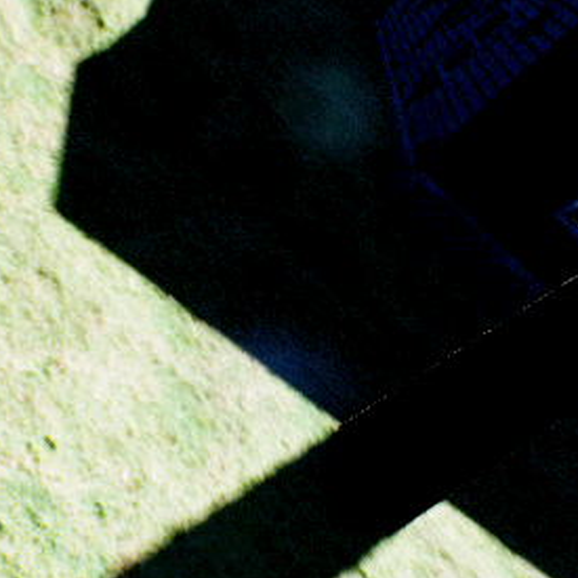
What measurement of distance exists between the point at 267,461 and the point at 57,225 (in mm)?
2289

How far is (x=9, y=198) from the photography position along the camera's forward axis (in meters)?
4.73

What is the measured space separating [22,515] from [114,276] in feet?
6.58

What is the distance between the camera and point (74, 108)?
6.08 meters

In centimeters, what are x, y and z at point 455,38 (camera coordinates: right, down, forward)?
(307, -465, 1194)

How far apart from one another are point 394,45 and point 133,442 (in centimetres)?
1319

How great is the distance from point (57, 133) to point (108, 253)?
1.29 meters

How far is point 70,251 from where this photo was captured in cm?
485

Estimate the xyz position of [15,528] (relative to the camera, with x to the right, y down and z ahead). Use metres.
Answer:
(-1.30, 1.12, 3.37)

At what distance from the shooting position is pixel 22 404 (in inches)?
150

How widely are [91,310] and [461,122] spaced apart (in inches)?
259

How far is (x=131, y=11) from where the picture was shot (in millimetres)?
7097

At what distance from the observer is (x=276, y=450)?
16.9ft

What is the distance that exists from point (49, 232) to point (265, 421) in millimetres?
2128

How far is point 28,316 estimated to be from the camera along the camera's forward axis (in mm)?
4213

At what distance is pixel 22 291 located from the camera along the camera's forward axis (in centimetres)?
430

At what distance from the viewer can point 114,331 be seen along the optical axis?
468cm

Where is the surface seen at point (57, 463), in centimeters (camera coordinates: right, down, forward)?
(-123, 91, 374)
